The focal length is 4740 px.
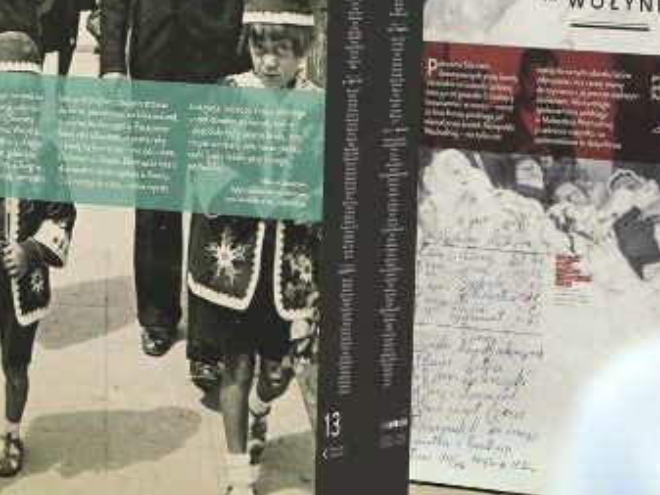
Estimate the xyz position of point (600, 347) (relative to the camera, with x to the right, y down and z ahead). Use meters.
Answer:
(0.79, 0.29, 13.99)

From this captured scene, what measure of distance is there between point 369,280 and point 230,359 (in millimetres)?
378

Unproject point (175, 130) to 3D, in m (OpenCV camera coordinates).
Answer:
(-0.36, -0.28, 11.13)

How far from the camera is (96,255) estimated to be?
37.3 feet

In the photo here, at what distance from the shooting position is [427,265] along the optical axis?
561 inches

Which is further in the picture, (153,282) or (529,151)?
(529,151)

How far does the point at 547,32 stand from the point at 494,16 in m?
0.19

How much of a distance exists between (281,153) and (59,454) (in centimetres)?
106

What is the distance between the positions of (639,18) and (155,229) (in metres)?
2.85

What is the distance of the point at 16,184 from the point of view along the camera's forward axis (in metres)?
11.5

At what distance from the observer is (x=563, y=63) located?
45.5 feet

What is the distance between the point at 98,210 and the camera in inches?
446

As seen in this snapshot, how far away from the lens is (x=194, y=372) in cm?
1118

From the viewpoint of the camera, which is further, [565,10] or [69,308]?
[565,10]

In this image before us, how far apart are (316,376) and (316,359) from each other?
0.14 ft

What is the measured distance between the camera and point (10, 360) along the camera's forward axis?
38.0 ft

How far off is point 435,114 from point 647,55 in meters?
0.79

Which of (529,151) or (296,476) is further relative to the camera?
(529,151)

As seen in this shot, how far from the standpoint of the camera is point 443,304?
46.7 feet

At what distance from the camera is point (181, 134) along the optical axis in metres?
11.1

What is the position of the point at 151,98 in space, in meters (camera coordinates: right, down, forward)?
(-0.42, -0.35, 11.17)
